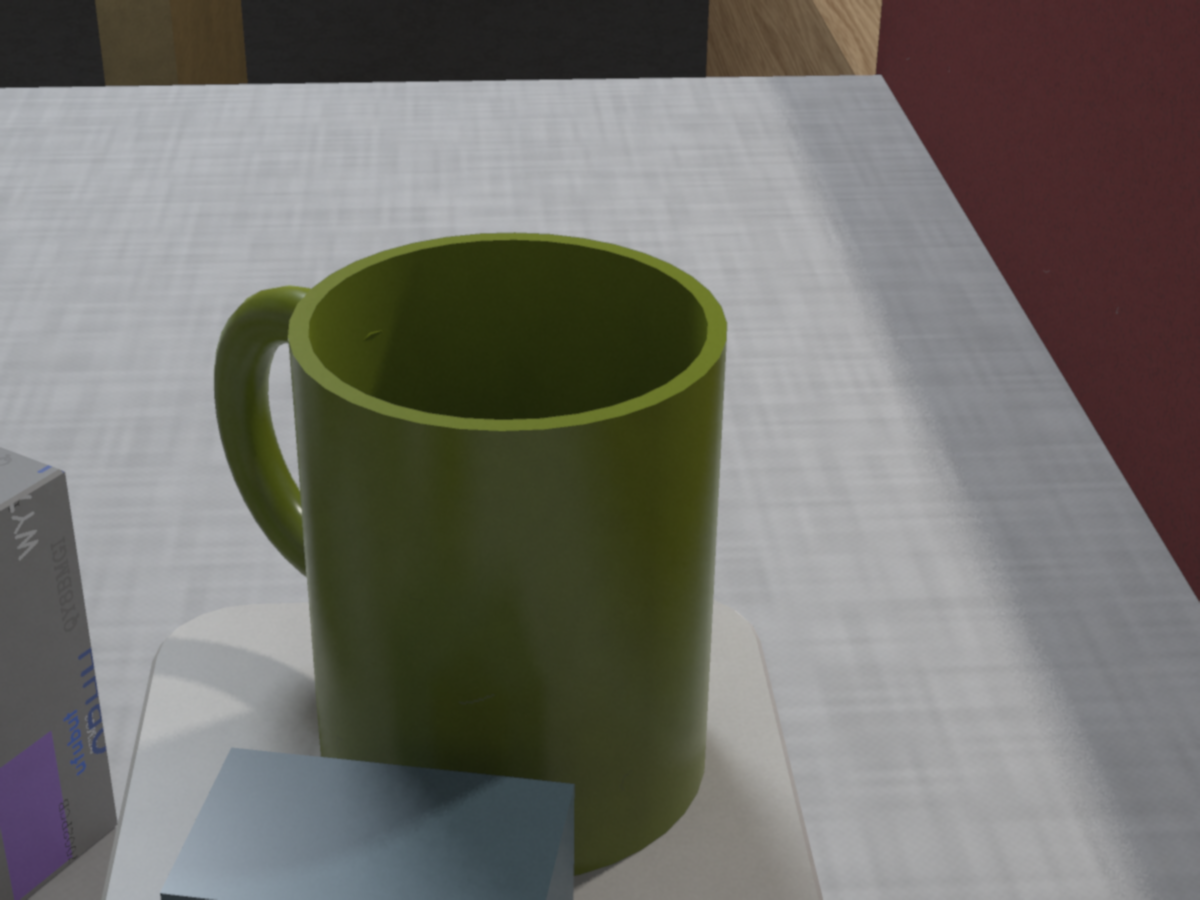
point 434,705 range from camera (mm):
291
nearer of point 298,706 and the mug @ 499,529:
mug @ 499,529
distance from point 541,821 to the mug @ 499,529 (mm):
42
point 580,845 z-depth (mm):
306
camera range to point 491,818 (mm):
275
